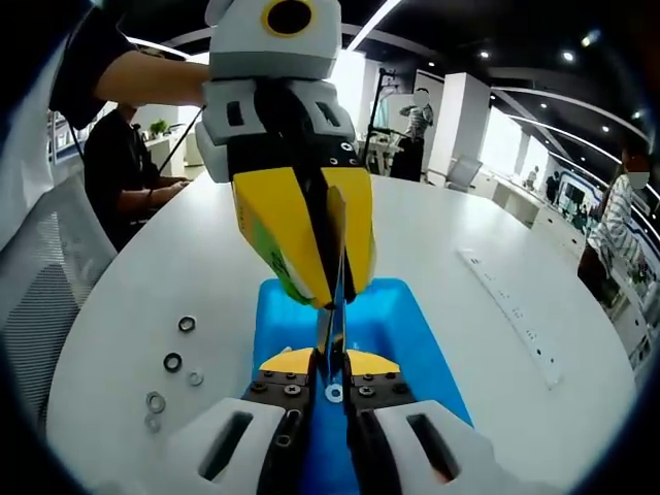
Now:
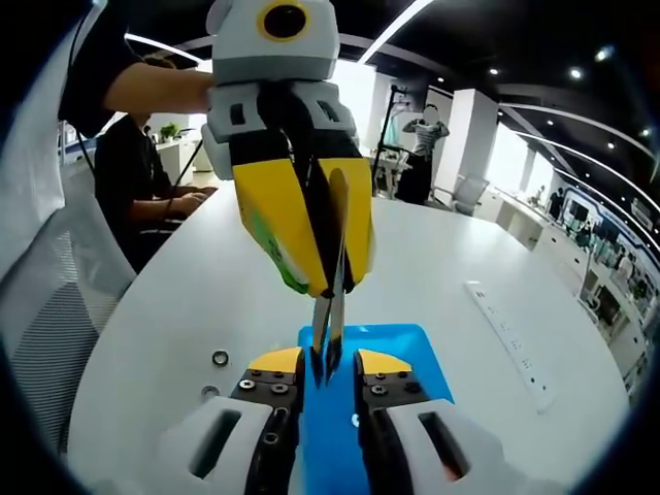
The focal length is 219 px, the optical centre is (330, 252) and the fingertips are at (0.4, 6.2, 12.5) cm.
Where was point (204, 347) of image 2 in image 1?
[174, 315]
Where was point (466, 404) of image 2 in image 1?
[467, 380]
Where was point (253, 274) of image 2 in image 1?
[232, 255]
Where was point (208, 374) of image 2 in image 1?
[176, 341]
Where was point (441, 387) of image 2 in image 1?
[437, 359]
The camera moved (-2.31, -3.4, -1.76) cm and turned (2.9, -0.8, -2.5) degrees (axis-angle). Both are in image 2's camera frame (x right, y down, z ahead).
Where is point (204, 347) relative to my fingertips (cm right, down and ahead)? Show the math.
Match in image 1: (174, 315)
Lens distortion: too large to triangulate
Depth by eye ≈ 19.0 cm
Right of the camera ≈ -13.5 cm
Down from the camera ≈ 10.1 cm
Offset = (right, down, depth) − fingertips = (-13.5, 10.1, 19.0) − (0.4, 6.2, 12.5) = (-13.9, 3.9, 6.5) cm
Between the fingers? no
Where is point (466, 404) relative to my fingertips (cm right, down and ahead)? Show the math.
Match in image 1: (467, 380)
Lens distortion: too large to triangulate
Depth by eye ≈ 16.3 cm
Right of the camera ≈ 15.1 cm
Down from the camera ≈ 17.0 cm
Offset = (right, down, depth) − fingertips = (15.1, 17.0, 16.3) − (0.4, 6.2, 12.5) = (14.7, 10.8, 3.8) cm
Between the fingers? no
